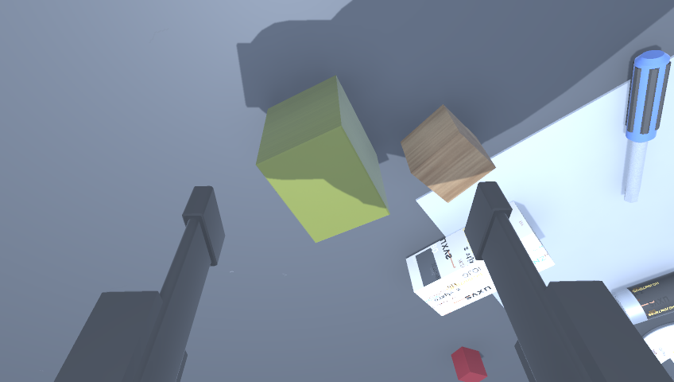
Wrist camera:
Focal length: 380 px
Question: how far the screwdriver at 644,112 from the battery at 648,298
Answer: 21.7 cm

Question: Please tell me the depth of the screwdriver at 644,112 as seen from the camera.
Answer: 24.6 cm

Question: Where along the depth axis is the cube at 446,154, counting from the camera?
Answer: 23.5 cm

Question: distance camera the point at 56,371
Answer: 44.6 cm

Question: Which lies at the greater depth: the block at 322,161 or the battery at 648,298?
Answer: The battery

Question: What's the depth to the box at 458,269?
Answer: 30.4 cm

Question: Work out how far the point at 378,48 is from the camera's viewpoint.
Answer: 23.2 cm

